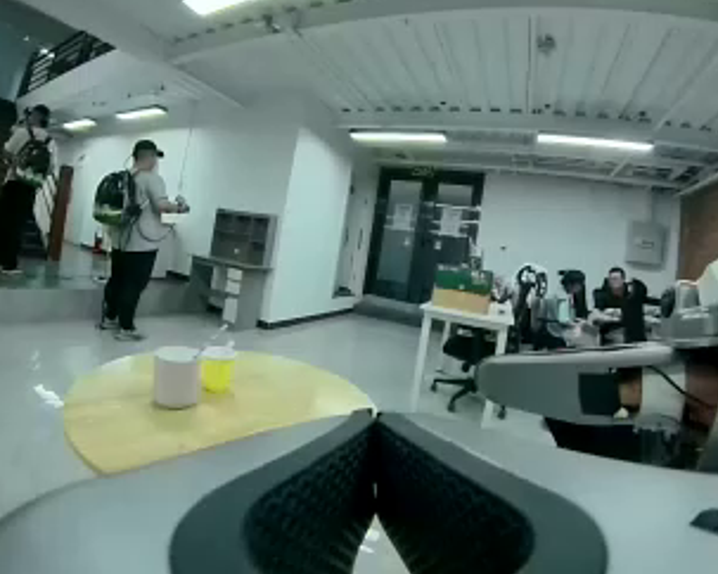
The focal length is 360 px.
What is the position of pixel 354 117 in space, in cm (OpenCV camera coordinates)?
(-7.6, -236.9, 465.8)

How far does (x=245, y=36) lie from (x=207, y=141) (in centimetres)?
224.8

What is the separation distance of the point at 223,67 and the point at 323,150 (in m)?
1.673

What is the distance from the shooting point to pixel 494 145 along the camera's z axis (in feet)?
15.264

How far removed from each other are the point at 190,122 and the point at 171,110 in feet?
1.957

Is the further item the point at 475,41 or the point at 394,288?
the point at 394,288

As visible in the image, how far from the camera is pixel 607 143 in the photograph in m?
3.224

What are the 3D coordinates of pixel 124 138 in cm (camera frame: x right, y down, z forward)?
(-416.8, -251.9, 535.0)

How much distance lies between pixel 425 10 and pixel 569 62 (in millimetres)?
1562

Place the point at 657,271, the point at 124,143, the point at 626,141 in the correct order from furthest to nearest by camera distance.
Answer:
the point at 124,143 > the point at 657,271 > the point at 626,141

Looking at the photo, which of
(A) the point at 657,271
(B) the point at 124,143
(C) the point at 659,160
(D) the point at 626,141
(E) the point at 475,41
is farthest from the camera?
(B) the point at 124,143

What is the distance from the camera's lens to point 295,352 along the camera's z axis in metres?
3.625

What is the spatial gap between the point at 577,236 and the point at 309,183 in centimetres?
417.4

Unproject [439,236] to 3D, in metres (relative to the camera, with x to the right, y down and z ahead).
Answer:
(1.282, -0.802, 5.548)

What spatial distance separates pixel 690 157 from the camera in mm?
3580

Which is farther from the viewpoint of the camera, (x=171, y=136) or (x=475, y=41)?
(x=171, y=136)

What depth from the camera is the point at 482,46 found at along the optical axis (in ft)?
8.775

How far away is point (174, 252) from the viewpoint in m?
4.810

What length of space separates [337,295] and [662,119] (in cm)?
493.1

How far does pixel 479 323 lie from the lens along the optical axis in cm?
230.4

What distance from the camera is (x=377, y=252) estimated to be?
587.7 cm

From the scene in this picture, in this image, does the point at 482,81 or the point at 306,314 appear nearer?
the point at 482,81

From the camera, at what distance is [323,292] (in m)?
5.171
